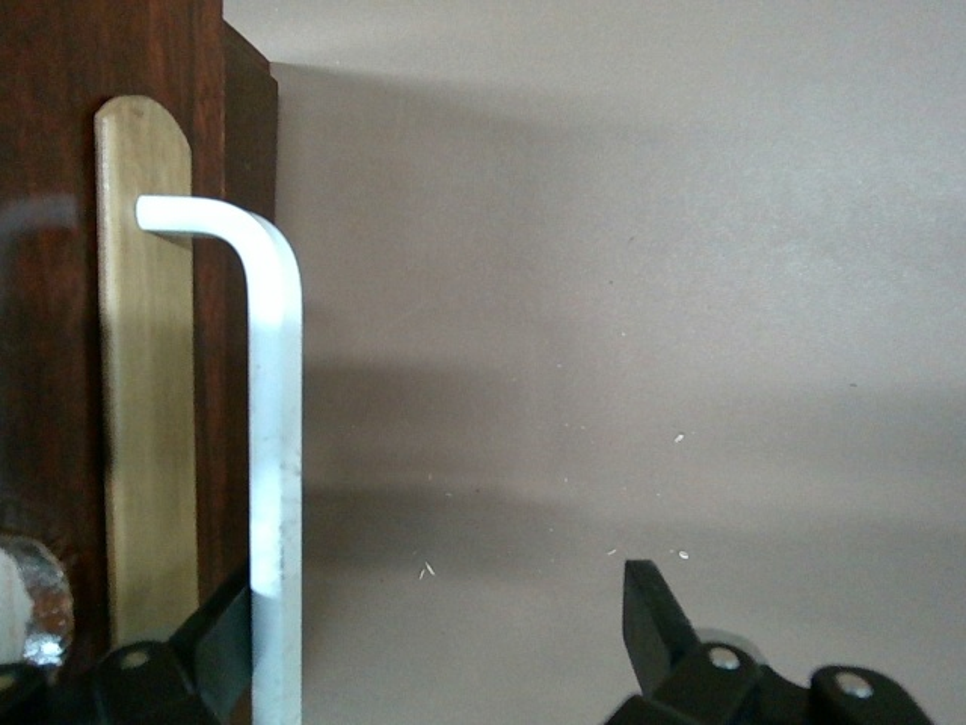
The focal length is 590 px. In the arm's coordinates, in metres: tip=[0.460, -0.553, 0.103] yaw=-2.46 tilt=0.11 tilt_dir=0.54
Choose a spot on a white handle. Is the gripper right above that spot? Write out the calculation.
White handle: at (275, 453)
Going straight down, the gripper lands at: (493, 484)
Gap right in the image ≈ -0.029 m
Gap up in the image ≈ 0.048 m
Image right, in the arm's axes = (cos(yaw), sin(yaw)) = (cos(-2.46), sin(-2.46)) = (-0.777, -0.630)
Image up, in the arm's axes = (-sin(yaw), cos(yaw)) = (0.630, -0.777)
Move = gap right · image right + gap up · image up = -0.029 · (-0.777, -0.630) + 0.048 · (0.630, -0.777) = (0.053, -0.019) m
Goal = tip + move = (0.460, -0.553) + (0.053, -0.019) = (0.513, -0.572) m
Length of the move = √(0.053² + (-0.019)²) = 0.056 m
Lined up (within 0.02 m)? 0.056 ≥ 0.02, so no
